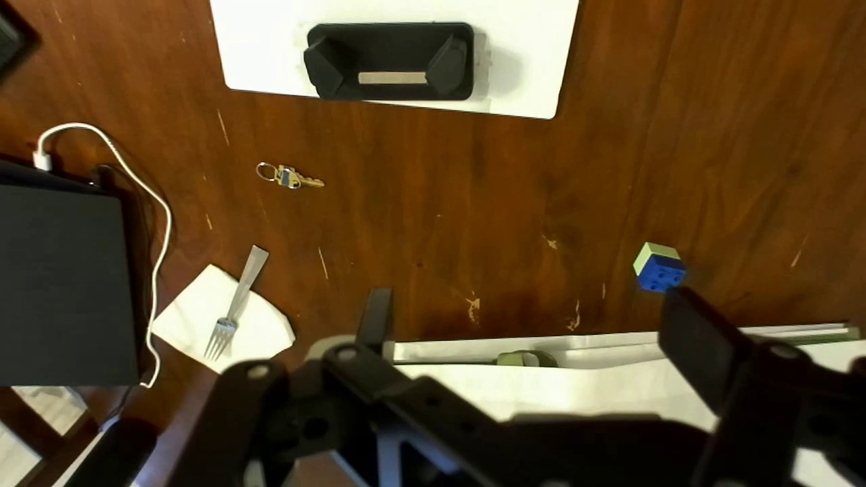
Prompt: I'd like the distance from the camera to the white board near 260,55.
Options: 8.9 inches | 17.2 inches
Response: 17.2 inches

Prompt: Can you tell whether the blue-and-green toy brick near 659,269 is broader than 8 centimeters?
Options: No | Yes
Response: No

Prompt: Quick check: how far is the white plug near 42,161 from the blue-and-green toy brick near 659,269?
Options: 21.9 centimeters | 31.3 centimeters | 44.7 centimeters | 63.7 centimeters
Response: 63.7 centimeters

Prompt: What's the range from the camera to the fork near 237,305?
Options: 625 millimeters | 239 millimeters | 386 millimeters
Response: 625 millimeters

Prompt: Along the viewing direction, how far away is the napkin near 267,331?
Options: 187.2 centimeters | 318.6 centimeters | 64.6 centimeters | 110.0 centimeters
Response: 64.6 centimeters

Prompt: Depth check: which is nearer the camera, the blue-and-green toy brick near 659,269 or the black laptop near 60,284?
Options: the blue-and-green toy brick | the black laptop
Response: the blue-and-green toy brick

